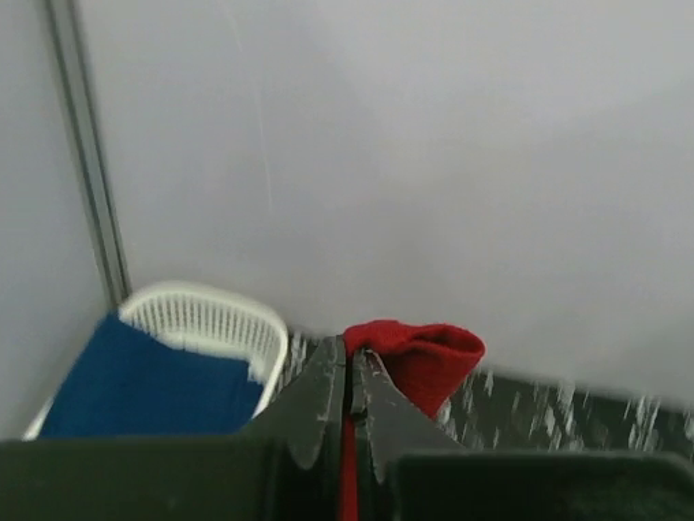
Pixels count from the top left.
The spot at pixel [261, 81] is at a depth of 0.604 meters.
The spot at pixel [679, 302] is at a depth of 0.732 meters.
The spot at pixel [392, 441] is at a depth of 0.078 meters.
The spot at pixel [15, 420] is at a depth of 0.650 meters.
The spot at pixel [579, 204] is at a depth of 0.650 meters.
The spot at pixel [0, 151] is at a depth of 0.535 meters.
